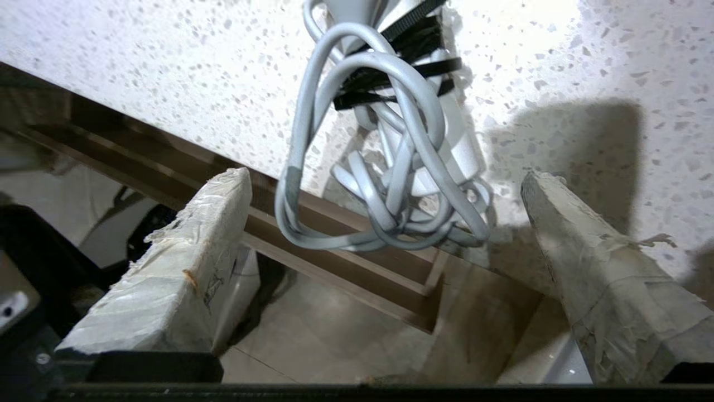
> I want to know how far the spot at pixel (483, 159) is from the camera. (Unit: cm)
The spot at pixel (483, 159) sits about 17.7 centimeters away.
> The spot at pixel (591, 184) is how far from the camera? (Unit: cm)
16.3 centimeters from the camera.
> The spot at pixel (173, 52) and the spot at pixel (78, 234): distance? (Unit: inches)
About 69.2 inches.
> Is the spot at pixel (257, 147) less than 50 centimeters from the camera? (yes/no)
yes
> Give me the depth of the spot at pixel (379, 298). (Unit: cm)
65.8 centimeters or so.
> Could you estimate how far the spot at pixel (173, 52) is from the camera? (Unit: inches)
Around 8.6 inches.
